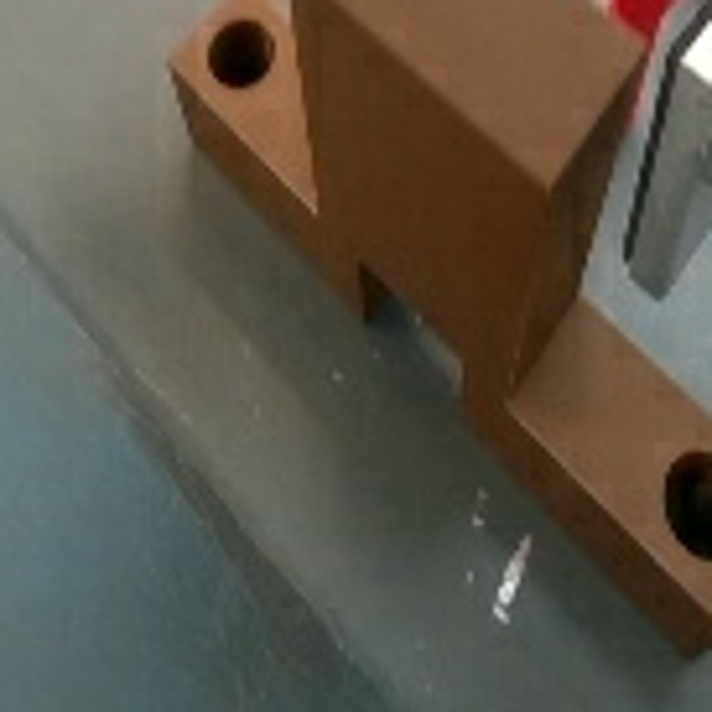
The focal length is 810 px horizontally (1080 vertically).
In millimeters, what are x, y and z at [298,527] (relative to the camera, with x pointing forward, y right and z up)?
(216, -14, -33)

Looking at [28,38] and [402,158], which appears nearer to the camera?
[402,158]

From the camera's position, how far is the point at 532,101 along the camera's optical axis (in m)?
0.131

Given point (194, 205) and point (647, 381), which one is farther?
point (194, 205)

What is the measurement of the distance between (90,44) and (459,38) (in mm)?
174

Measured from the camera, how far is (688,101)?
0.351ft

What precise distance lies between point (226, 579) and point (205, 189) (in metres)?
0.094

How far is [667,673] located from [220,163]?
6.32 inches

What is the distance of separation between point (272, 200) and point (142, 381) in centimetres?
5.2

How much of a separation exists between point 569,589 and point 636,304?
0.212 ft

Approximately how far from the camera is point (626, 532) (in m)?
0.180

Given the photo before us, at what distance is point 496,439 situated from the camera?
207 mm

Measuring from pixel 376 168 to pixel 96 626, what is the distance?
0.090 m

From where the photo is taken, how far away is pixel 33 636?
165 mm

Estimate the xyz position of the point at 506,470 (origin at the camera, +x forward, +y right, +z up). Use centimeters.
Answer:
(21.5, 4.0, -2.2)

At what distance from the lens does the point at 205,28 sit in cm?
22.9

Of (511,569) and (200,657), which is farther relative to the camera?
(511,569)

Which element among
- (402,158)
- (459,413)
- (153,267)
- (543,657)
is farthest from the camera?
(153,267)

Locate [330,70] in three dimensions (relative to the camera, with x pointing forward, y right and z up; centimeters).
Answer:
(15.6, -0.5, 4.2)

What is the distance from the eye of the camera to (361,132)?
0.531 ft

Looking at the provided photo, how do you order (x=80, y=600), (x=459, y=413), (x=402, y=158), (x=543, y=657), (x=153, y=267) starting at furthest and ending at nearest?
(x=153, y=267), (x=459, y=413), (x=543, y=657), (x=80, y=600), (x=402, y=158)

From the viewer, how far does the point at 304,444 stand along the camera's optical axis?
0.223m

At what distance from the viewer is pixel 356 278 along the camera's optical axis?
0.214m
